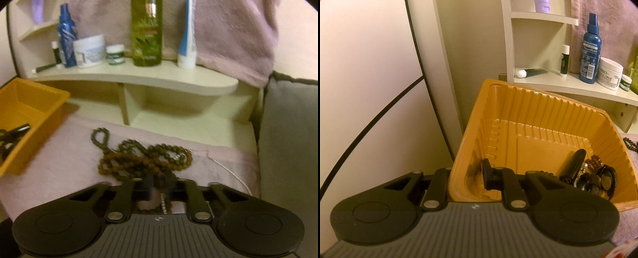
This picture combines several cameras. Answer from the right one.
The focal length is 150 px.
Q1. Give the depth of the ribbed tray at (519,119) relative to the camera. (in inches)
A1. 10.2

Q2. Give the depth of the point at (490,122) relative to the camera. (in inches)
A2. 9.1

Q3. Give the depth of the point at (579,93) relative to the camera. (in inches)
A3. 9.1

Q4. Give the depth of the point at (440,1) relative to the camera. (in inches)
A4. 9.6

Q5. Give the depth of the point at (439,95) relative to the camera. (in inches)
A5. 15.7

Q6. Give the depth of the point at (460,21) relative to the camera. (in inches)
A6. 11.0

